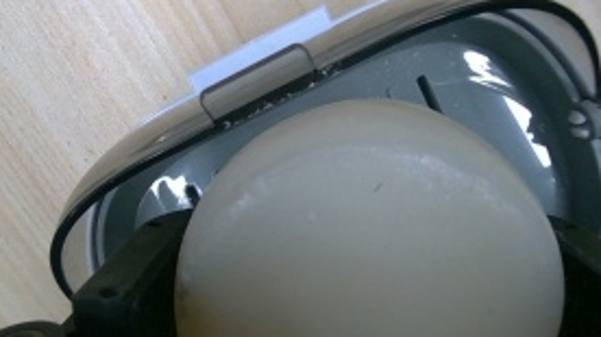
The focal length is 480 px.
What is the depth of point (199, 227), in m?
0.07
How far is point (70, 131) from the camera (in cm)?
14.6
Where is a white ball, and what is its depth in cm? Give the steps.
Position in the image: (369, 303)
Edge pixels: (177, 284), (562, 284)
Size in the image = 562 - 177 = 385 px
Physical size ≈ 6.2 cm
Distance = focal length × physical size / size in the image = 480 × 6.2 / 385 = 7.7 cm
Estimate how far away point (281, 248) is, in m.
0.07
